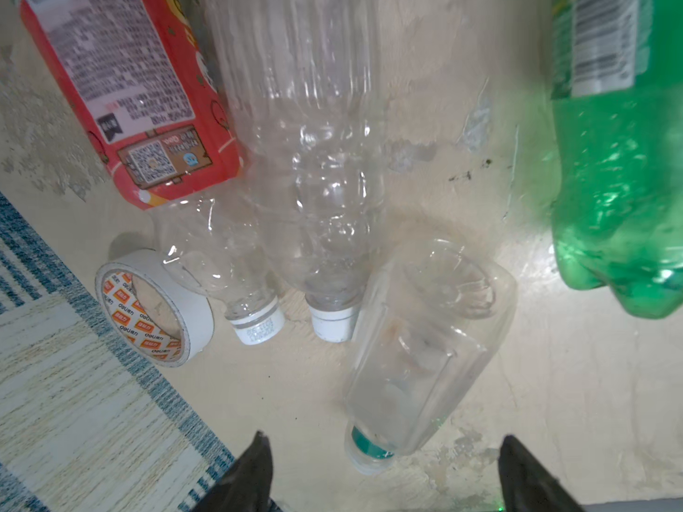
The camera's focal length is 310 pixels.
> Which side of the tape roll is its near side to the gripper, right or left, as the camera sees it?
right
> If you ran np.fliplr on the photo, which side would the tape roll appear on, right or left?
right
